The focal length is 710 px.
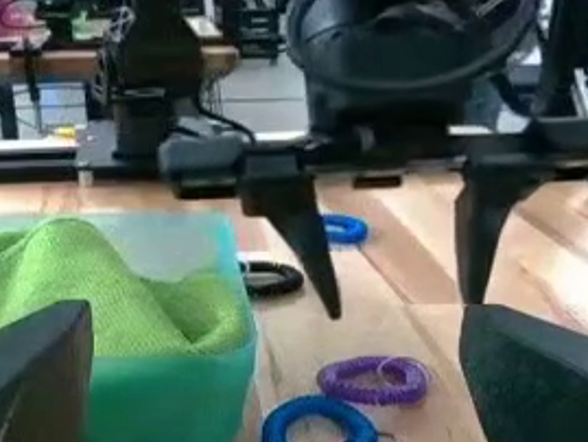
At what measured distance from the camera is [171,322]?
0.30 metres

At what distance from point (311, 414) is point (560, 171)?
16.0 cm

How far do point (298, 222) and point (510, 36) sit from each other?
11.6cm

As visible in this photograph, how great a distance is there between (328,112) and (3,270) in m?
0.18

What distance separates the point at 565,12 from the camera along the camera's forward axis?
0.69 metres

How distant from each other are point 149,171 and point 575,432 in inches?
25.00

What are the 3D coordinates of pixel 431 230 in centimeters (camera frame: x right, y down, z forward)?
(10.4, 0.8, 56.5)

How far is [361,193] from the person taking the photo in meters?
0.64

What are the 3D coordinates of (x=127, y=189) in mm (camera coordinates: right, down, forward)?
(-162, -31, 674)

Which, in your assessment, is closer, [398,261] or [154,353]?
[154,353]

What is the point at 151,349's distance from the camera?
0.28m

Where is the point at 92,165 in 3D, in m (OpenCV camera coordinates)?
(-0.199, -0.055, 0.679)

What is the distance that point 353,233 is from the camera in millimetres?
542

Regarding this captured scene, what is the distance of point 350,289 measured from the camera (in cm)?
47.0

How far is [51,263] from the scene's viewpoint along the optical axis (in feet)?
1.05

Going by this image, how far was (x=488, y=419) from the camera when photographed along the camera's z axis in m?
0.10

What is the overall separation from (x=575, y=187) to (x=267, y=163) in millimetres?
439

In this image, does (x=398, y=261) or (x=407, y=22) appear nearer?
(x=407, y=22)

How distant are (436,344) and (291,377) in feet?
0.29

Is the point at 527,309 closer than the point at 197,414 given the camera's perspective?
No

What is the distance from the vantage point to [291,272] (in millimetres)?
481
